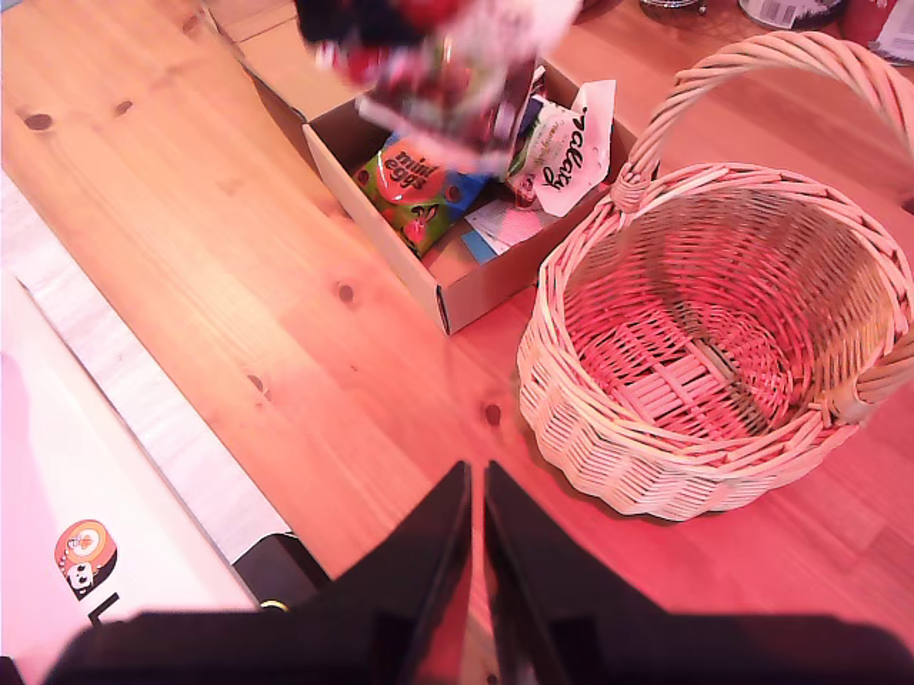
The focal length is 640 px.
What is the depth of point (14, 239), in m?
0.567
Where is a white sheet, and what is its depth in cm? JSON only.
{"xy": [84, 473], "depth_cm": 44.6}
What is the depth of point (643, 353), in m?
0.455
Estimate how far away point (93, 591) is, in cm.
40.4
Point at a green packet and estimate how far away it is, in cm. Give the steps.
Location: (414, 177)
Edges: (384, 147), (455, 223)
Apparent size = √((455 − 384)² + (223 − 147)²) = 104 px
Physical size ≈ 8.7 cm
Distance from the camera = focal length × physical size ÷ apparent size = 640 × 8.7 ÷ 104 = 53.5 cm
